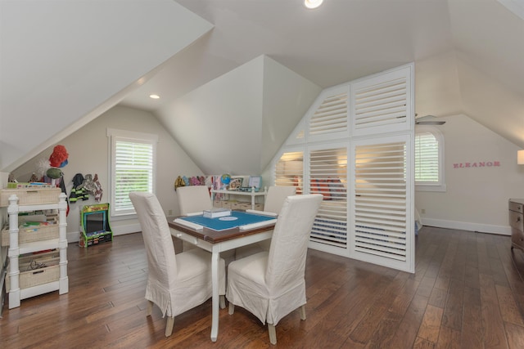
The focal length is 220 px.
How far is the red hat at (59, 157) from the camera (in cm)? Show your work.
Edge pixels: (58, 144), (58, 168)
Physical size ≈ 34.9 cm
Size in the image = 168 − 144 = 24 px
Distance from the camera = focal length × physical size / size in the image = 220 × 34.9 / 24 = 319.9 cm
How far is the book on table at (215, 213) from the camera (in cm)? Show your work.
Edge pixels: (203, 213), (231, 212)
Physical size ≈ 28.5 cm
Size in the image = √((231 − 203)² + (213 − 212)²) = 28 px
Distance from the camera = focal length × physical size / size in the image = 220 × 28.5 / 28 = 223.9 cm
